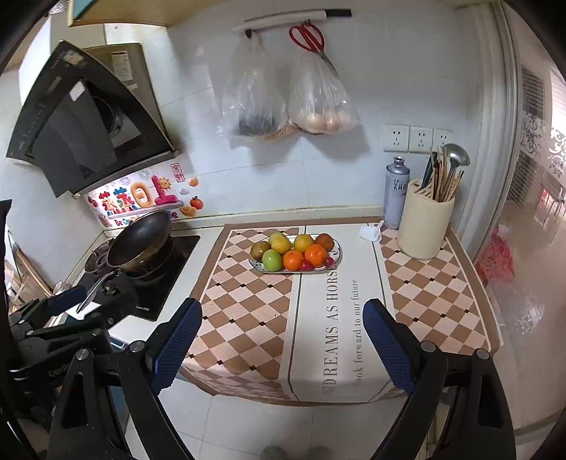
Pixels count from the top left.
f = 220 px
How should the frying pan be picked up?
By its handle, keeping it level.
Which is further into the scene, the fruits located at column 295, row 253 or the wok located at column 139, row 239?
The wok.
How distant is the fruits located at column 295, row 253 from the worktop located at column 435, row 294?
41.1cm.
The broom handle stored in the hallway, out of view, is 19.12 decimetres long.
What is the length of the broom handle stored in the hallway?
The broom handle is 19.12 decimetres long.
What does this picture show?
It shows a kitchen counter seen from above a gripper, with a plate of fruit on a checked cloth, a pan on a stove and a pot of utensils.
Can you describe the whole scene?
A plate of colourful fruit sits on a brown and white checked cloth that covers much of a kitchen counter. A dark pan rests on the stove to the left, and a bottle and a pot of utensils stand to the right. Plastic bags and red-handled scissors hang on the tiled wall, and black gripper parts show at the lower edges.
